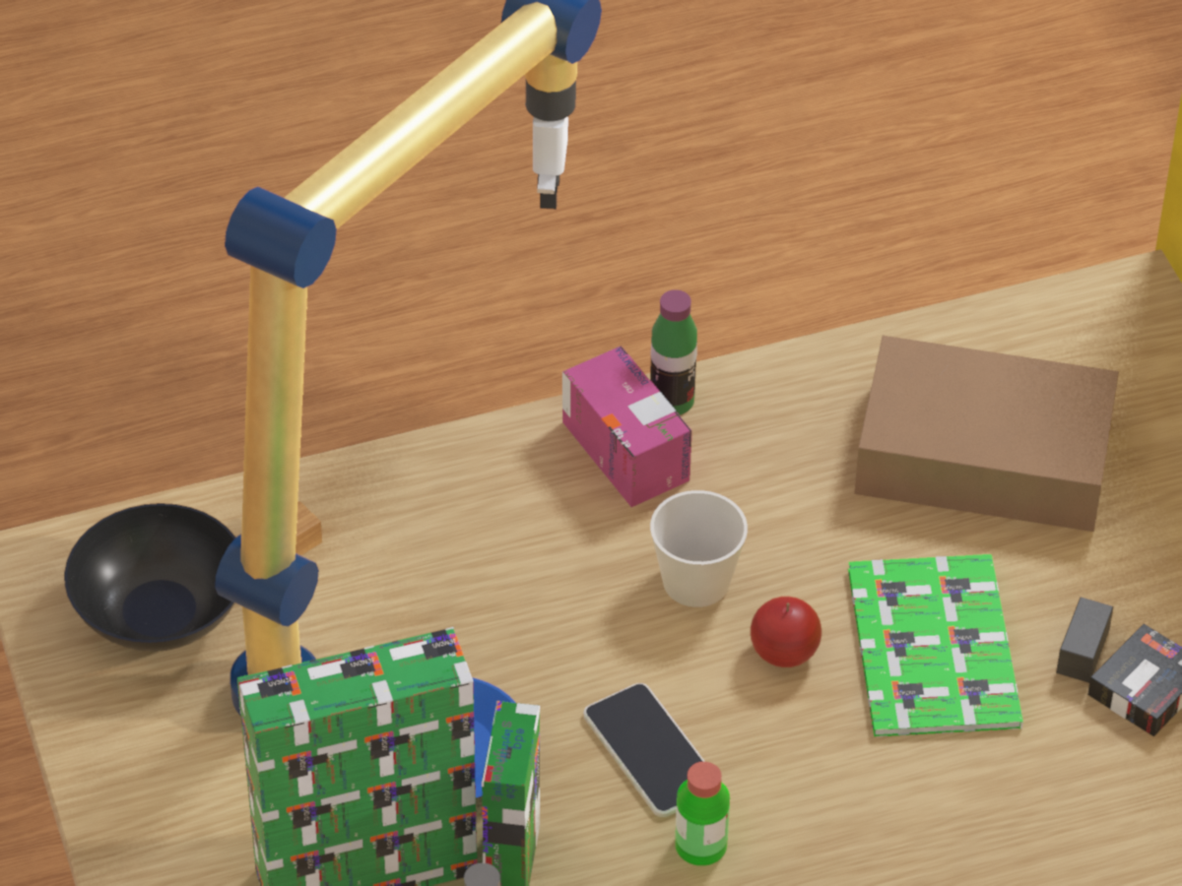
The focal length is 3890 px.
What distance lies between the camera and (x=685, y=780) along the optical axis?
3533mm

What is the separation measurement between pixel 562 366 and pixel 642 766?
4.070 ft

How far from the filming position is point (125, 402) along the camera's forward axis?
15.333 ft

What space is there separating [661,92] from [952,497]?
4.636 feet

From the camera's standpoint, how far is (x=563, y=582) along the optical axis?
3.697m

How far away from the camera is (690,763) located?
3.545m

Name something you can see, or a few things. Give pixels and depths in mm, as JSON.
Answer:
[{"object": "box", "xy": [626, 426], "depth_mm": 3728}, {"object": "block", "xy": [1084, 639], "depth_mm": 3609}]

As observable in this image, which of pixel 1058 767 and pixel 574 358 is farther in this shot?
pixel 574 358

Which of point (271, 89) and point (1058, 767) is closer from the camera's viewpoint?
point (1058, 767)

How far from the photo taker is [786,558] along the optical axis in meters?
3.719

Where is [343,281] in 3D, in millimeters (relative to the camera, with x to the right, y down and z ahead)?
(-306, -200, 4811)

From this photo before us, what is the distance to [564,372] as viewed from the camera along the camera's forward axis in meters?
3.774

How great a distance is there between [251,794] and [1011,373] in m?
0.903

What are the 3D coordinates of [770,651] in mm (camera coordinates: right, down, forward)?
(166, 192, 3595)

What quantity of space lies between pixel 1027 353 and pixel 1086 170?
1.101m

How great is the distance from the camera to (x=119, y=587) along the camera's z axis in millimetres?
3679

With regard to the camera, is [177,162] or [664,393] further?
[177,162]

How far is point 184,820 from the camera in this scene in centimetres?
350.8
